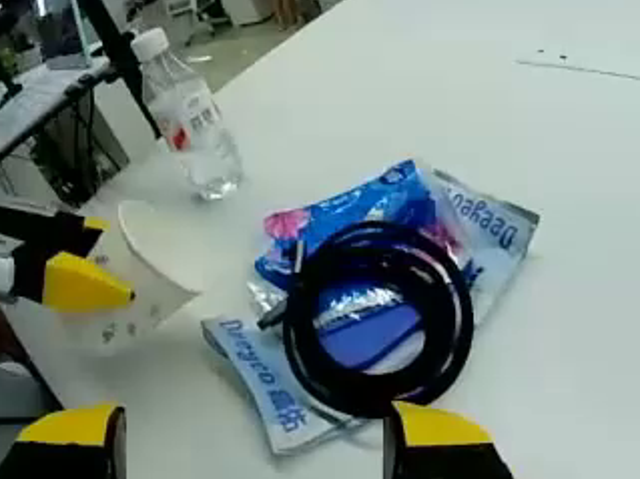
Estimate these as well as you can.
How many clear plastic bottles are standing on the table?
Just one
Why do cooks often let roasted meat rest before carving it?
Resting helps the meat hold on to more of its juices when it is cut.
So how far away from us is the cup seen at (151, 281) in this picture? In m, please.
0.212 m, roughly.
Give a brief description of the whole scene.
A white table holds a pile of shiny blue and silver packets with a coiled black cable lying on top. A clear bottle with a white cap stands nearby, and a yellow-tipped gripper is at a white paper cup on the left. Yellow and black gripper fingers also show at the bottom edge, and part of a room is visible in the background.
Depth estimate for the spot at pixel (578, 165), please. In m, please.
It's 0.310 m away.
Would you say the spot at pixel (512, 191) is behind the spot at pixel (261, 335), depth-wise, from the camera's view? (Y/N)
Y.
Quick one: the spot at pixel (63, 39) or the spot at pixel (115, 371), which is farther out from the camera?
Farther: the spot at pixel (63, 39)
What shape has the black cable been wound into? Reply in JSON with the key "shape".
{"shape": "ring"}
